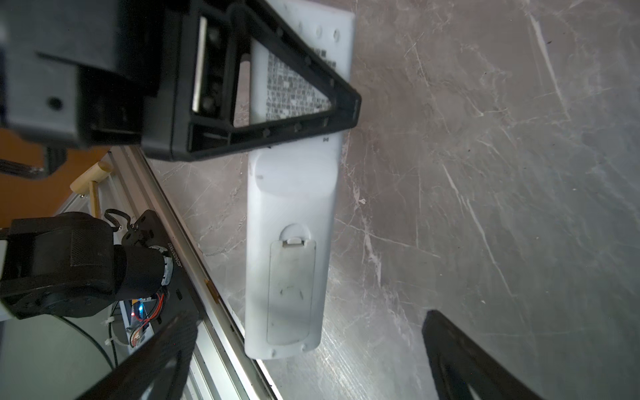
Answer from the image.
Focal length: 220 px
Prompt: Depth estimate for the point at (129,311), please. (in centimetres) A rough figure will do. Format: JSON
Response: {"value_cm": 32}

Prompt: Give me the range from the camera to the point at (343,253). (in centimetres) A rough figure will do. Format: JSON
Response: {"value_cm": 25}

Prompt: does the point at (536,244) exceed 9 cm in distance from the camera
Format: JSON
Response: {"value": true}

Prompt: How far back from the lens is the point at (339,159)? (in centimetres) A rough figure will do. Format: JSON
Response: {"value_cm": 12}

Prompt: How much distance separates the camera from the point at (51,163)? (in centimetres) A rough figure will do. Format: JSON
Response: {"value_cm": 10}

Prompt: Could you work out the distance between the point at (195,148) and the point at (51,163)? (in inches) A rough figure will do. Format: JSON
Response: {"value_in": 3}

